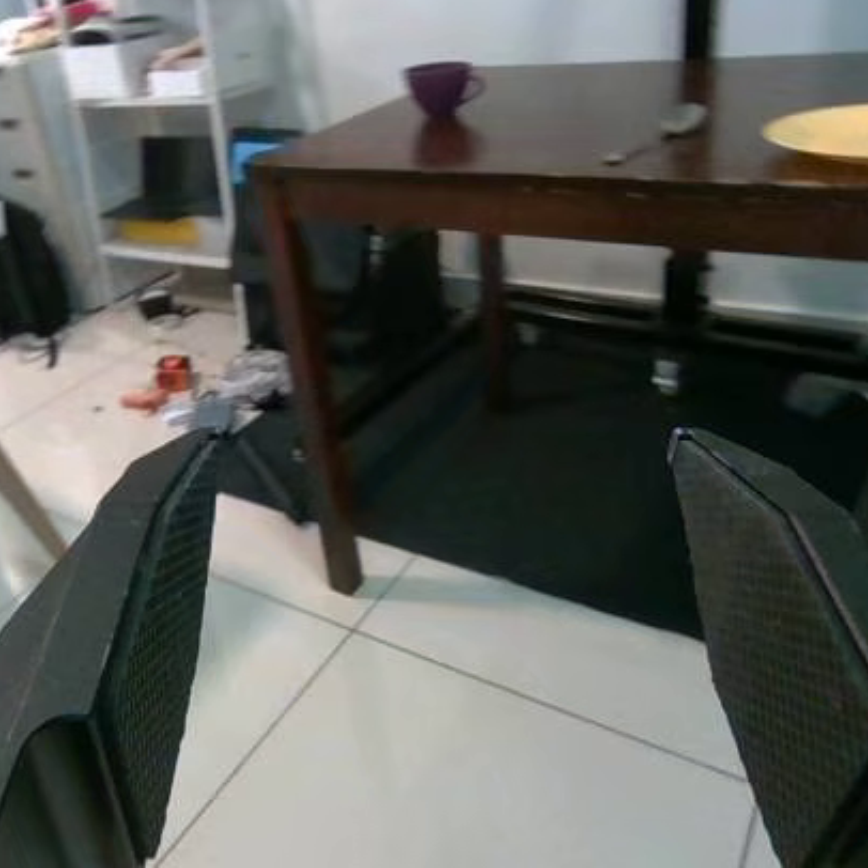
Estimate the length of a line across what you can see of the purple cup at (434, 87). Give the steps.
Actual size: about 8.1 cm
Edge pixels: (416, 102), (469, 62)
Size in pixels = sqrt((469 - 416)^2 + (102 - 62)^2) = 66 px
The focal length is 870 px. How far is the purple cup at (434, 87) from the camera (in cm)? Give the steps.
Depth = focal length * actual size / size in pixels = 870 * 8.1 / 66 = 106.8 cm
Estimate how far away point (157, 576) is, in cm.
8.1
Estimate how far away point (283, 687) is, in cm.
109.9
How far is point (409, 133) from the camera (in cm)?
105.7
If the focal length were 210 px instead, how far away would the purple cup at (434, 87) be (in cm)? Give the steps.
Depth = focal length * actual size / size in pixels = 210 * 8.1 / 66 = 25.8 cm
